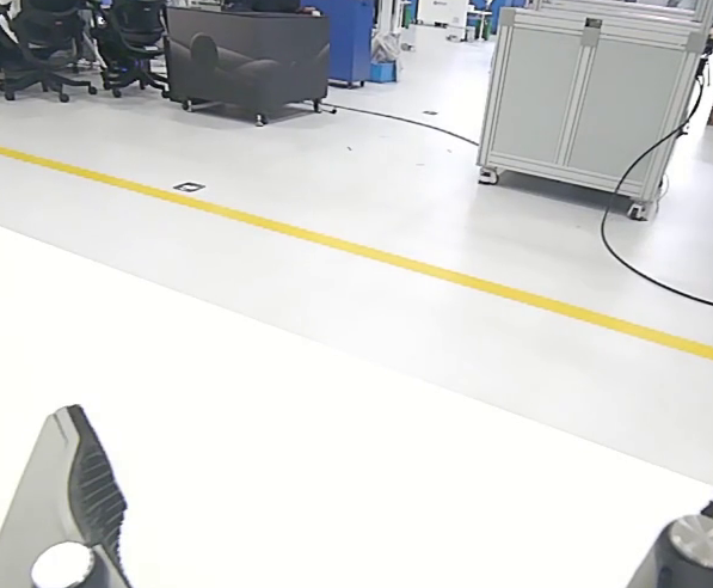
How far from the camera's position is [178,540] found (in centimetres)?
39.3

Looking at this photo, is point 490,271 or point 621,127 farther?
point 621,127

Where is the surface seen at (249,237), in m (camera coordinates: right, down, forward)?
(-0.432, -0.217, 2.309)

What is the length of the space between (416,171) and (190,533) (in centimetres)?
299.7

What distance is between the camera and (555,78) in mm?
2964

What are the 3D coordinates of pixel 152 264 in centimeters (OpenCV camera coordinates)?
(-70.4, -9.6, 201.8)

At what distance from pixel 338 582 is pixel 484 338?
151.3cm

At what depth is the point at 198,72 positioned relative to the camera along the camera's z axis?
11.562ft

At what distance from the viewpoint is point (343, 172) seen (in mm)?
3093

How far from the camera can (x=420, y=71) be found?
5.817 m

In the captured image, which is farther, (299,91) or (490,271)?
(299,91)

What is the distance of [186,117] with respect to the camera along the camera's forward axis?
12.239 ft

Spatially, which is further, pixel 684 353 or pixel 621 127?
pixel 621 127

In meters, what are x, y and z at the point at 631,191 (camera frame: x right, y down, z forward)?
(1.447, -0.556, 2.999)

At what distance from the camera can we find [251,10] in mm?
3578

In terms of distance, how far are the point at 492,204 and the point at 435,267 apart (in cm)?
87.6

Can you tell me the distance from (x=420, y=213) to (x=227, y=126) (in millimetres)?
1578

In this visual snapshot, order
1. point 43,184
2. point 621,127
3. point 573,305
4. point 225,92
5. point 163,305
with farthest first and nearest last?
point 225,92, point 621,127, point 43,184, point 573,305, point 163,305

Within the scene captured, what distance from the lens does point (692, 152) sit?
4.522 metres

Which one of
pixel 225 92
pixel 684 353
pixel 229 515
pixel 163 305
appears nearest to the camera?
pixel 229 515

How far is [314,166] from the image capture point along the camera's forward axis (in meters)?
3.118

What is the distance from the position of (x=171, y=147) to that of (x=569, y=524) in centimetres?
315.2

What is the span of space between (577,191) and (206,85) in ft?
7.409
